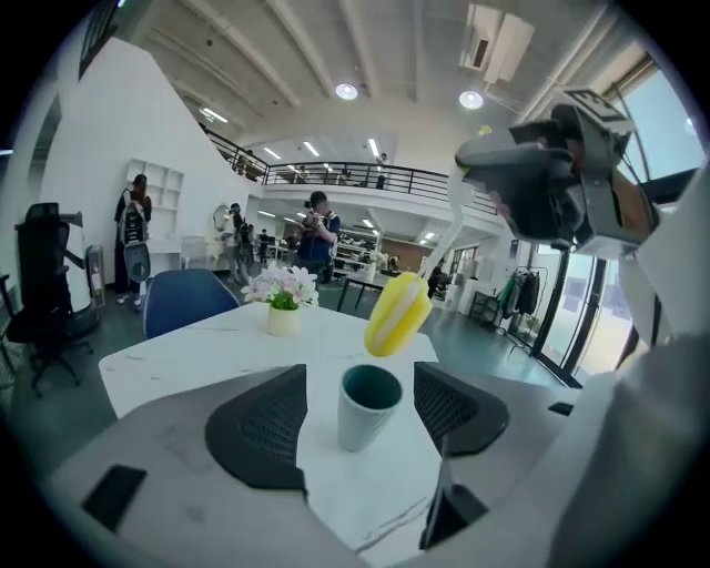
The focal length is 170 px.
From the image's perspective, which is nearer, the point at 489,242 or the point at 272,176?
the point at 489,242

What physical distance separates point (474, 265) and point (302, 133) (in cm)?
741.8

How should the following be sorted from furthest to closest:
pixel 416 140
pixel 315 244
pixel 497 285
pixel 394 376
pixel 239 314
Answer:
pixel 416 140
pixel 497 285
pixel 315 244
pixel 239 314
pixel 394 376

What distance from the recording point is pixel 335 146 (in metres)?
5.59

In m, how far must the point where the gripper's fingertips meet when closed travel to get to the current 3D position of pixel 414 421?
0.26

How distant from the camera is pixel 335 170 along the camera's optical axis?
4.68 metres

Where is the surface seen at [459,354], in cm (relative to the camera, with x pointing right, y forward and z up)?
(144.0, 206.5, -101.8)

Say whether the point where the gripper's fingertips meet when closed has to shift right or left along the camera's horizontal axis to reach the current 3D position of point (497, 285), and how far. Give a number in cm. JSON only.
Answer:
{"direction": "right", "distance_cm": 332.2}

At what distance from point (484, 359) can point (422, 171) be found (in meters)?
4.57

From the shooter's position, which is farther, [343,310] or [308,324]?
[343,310]

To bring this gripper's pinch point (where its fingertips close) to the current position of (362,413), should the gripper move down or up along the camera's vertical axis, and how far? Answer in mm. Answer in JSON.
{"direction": "down", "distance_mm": 81}

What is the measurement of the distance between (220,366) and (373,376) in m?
0.30

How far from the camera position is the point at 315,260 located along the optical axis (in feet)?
6.07

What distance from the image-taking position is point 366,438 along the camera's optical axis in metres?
0.16

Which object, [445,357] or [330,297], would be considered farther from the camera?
[330,297]

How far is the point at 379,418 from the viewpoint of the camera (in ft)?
0.48

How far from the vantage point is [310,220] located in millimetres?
1569

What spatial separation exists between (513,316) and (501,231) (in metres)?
2.22

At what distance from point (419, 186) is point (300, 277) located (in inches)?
189.58

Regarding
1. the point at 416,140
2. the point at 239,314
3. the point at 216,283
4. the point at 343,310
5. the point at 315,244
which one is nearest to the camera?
the point at 239,314

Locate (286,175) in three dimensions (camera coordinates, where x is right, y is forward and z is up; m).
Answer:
(-2.477, 4.964, 3.715)

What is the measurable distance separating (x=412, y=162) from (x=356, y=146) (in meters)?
2.77

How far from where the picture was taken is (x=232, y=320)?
43.0cm

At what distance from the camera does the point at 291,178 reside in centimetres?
496.2

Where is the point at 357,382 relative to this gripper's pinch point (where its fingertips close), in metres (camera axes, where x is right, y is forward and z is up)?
(-0.009, 0.097, -0.081)

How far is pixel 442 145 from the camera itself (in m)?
3.77

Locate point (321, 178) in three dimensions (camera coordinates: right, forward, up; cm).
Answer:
(-119.6, 480.6, 337.7)
